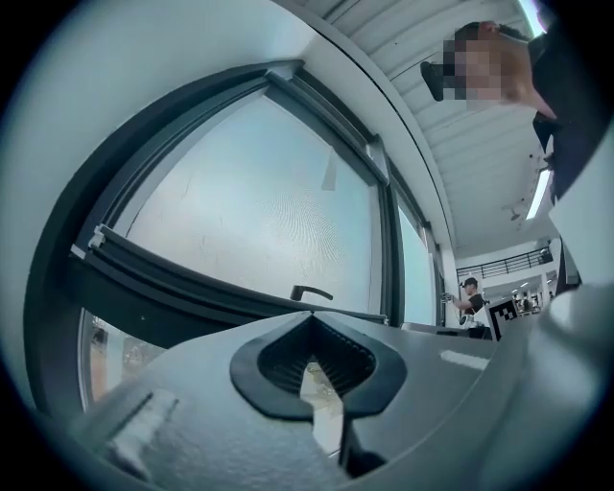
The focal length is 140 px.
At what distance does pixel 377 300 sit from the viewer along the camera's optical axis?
511mm

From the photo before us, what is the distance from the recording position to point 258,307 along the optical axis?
0.769 ft

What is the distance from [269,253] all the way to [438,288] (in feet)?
7.13

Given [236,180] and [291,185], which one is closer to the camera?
[236,180]

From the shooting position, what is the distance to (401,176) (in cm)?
137.0

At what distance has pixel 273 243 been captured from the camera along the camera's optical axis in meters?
0.35

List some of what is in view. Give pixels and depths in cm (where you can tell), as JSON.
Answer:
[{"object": "small dark lever-shaped handle", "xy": [296, 292], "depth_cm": 32.5}, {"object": "pale frosted window screen", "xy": [258, 211]}]

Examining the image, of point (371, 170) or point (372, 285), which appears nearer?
point (372, 285)

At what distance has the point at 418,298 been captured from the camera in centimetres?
99.5

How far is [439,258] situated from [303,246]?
10.266 feet

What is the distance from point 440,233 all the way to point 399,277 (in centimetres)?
245.6

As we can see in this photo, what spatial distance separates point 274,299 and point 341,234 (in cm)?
33.9

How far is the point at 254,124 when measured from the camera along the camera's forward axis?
392 mm

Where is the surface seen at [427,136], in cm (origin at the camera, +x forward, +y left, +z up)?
(109.8, -128.3, 112.2)

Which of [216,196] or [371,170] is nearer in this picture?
[216,196]

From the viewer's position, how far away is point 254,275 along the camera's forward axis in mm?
298

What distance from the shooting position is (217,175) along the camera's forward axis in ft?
0.96

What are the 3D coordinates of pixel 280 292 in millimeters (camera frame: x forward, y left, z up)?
(323, 66, -124)
